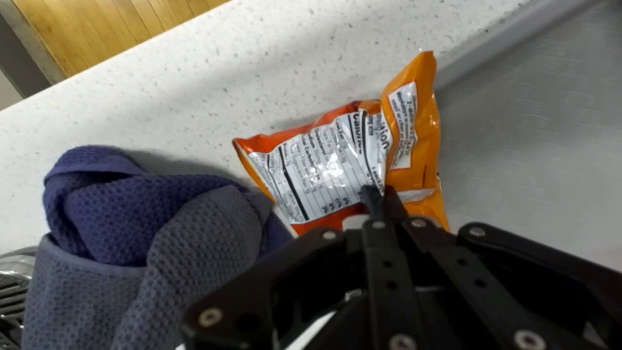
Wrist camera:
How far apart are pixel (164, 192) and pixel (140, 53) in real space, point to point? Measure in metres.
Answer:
0.096
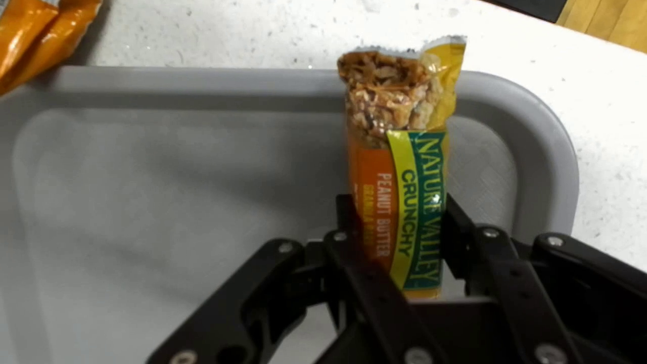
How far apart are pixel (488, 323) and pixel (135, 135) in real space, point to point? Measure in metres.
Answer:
0.180
